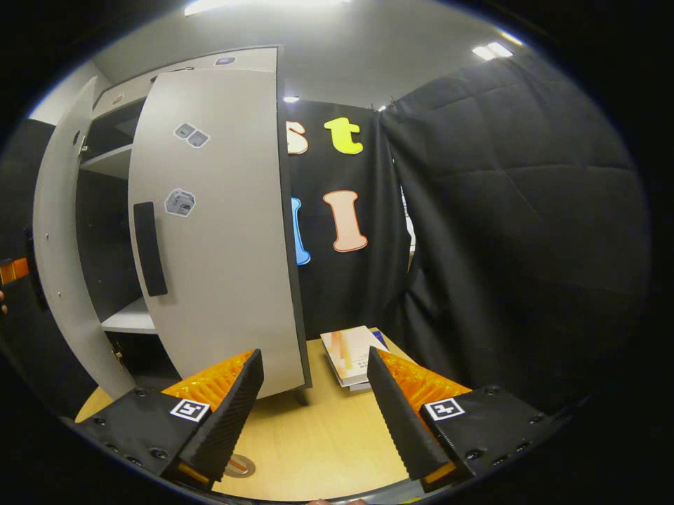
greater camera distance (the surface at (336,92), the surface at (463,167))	the surface at (336,92)
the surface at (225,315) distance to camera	33.0 cm
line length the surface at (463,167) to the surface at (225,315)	91.2 cm
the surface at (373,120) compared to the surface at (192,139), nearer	the surface at (192,139)
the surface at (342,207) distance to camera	101.5 cm
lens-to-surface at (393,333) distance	113.6 cm
